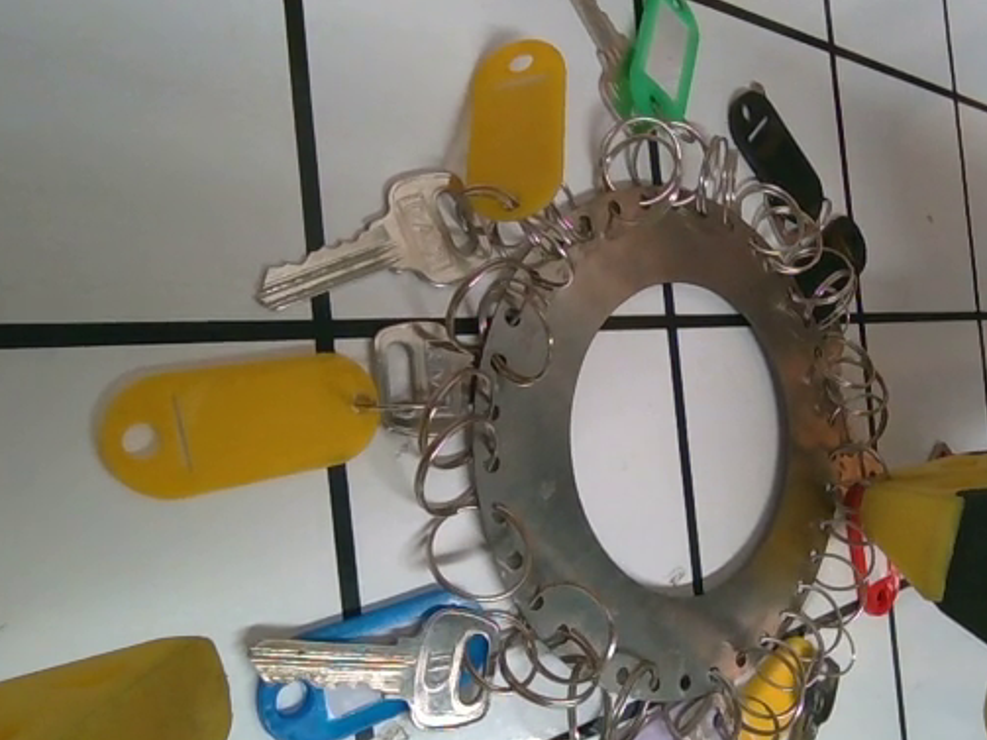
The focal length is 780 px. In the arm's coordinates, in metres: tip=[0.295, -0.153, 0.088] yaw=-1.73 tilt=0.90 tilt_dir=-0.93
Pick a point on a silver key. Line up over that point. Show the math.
Silver key: pixel (365, 252)
Spot straight below the gripper: (340, 608)
Offset right in the image ~ 0.001 m
Offset up in the image ~ 0.072 m
Image right, in the arm's axes = (cos(yaw), sin(yaw)) = (cos(-1.73), sin(-1.73)) = (-0.159, -0.987)
Image up, in the arm's axes = (-sin(yaw), cos(yaw)) = (0.987, -0.159)
Move = offset right * image right + offset up * image up = 0.001 * (-0.159, -0.987) + 0.072 * (0.987, -0.159) = (0.071, -0.012) m
New position = tip + move = (0.295, -0.153) + (0.071, -0.012) = (0.366, -0.165) m
Distance to move = sqrt(0.071**2 + (-0.012)**2) = 0.072 m
Lined up before moving (within 0.02 m)? 0.072 >= 0.02, so no
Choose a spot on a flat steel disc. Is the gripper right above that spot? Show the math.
Flat steel disc: pixel (562, 566)
Spot straight below the gripper: (340, 608)
Offset right in the image ~ 0.054 m
Offset up in the image ~ 0.006 m
Image right, in the arm's axes = (cos(yaw), sin(yaw)) = (cos(-1.73), sin(-1.73)) = (-0.159, -0.987)
Image up, in the arm's axes = (-sin(yaw), cos(yaw)) = (0.987, -0.159)
Move = offset right * image right + offset up * image up = 0.054 * (-0.159, -0.987) + 0.006 * (0.987, -0.159) = (-0.003, -0.054) m
New position = tip + move = (0.295, -0.153) + (-0.003, -0.054) = (0.292, -0.207) m
Distance to move = sqrt((-0.003)**2 + (-0.054)**2) = 0.054 m
Lined up (within 0.02 m)? 0.054 >= 0.02, so no
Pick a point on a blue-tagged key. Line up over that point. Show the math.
Blue-tagged key: pixel (356, 674)
Spot straight below the gripper: (340, 608)
Offset right in the image ~ 0.004 m
Offset up in the image ~ -0.014 m
Image right, in the arm's axes = (cos(yaw), sin(yaw)) = (cos(-1.73), sin(-1.73)) = (-0.159, -0.987)
Image up, in the arm's axes = (-sin(yaw), cos(yaw)) = (0.987, -0.159)
Move = offset right * image right + offset up * image up = 0.004 * (-0.159, -0.987) + (-0.014) * (0.987, -0.159) = (-0.014, -0.002) m
New position = tip + move = (0.295, -0.153) + (-0.014, -0.002) = (0.281, -0.155) m
Distance to move = sqrt((-0.014)**2 + (-0.002)**2) = 0.014 m
Lined up before moving (within 0.02 m)? 0.014 < 0.02, so yes
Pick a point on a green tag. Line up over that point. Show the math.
Green tag: pixel (660, 52)
Spot straight below the gripper: (340, 608)
Offset right in the image ~ 0.084 m
Offset up in the image ~ 0.149 m
Image right, in the arm's axes = (cos(yaw), sin(yaw)) = (cos(-1.73), sin(-1.73)) = (-0.159, -0.987)
Image up, in the arm's axes = (-sin(yaw), cos(yaw)) = (0.987, -0.159)
Move = offset right * image right + offset up * image up = 0.084 * (-0.159, -0.987) + 0.149 * (0.987, -0.159) = (0.134, -0.107) m
New position = tip + move = (0.295, -0.153) + (0.134, -0.107) = (0.429, -0.260) m
Distance to move = sqrt(0.134**2 + (-0.107)**2) = 0.171 m
Lined up before moving (within 0.02 m)? 0.171 >= 0.02, so no
